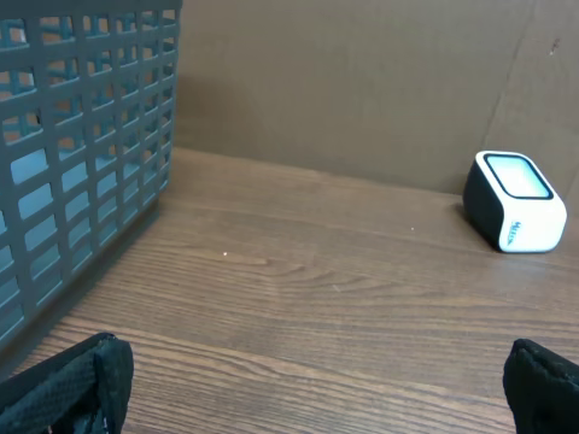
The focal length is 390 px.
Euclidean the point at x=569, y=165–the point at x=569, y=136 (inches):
1.8
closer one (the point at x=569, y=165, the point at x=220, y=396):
point at x=220, y=396
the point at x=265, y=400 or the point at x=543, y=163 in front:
point at x=265, y=400
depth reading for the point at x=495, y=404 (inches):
11.0
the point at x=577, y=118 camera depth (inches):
20.2
